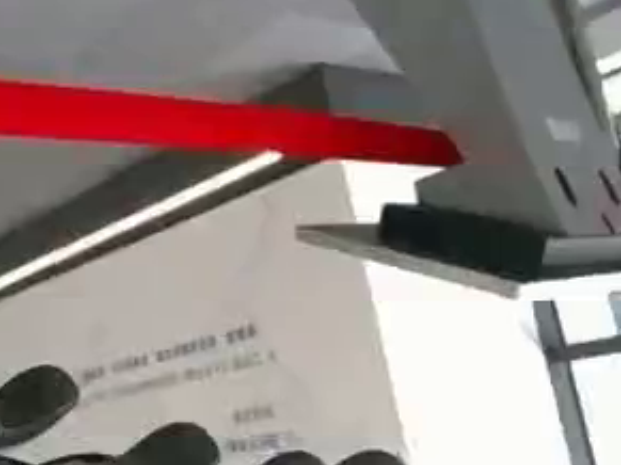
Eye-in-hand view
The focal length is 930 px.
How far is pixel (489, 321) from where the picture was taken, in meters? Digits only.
3.076

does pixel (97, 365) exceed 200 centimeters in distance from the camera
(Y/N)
Y

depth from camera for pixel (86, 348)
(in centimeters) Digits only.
341.6

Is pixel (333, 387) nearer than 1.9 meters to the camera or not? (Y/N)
N

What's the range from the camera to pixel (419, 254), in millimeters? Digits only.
1022

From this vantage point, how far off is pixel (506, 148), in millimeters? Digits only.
1061

